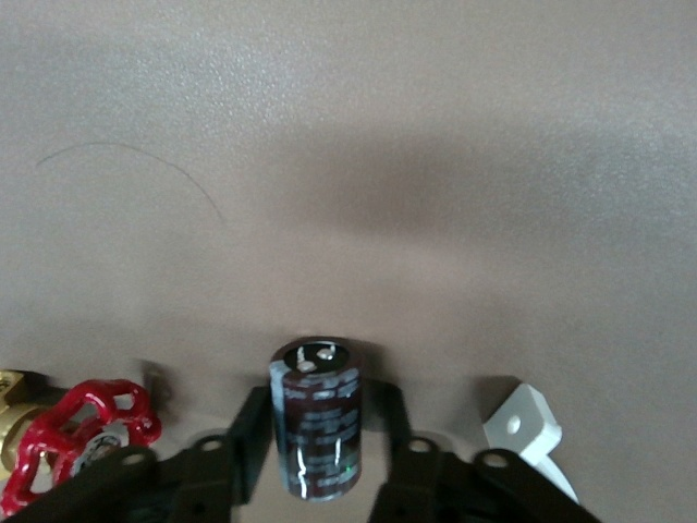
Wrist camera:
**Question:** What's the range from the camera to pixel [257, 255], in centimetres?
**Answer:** Estimated at 14 centimetres.

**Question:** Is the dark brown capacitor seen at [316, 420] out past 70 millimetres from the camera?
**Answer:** Yes

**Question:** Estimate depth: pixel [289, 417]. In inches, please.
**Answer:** Looks like 5 inches.

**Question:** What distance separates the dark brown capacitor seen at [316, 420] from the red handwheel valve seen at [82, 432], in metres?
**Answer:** It's about 0.07 metres.

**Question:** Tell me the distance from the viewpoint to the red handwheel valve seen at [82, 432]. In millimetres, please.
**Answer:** Looks like 129 millimetres.

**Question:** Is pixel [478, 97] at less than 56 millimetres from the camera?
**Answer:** No

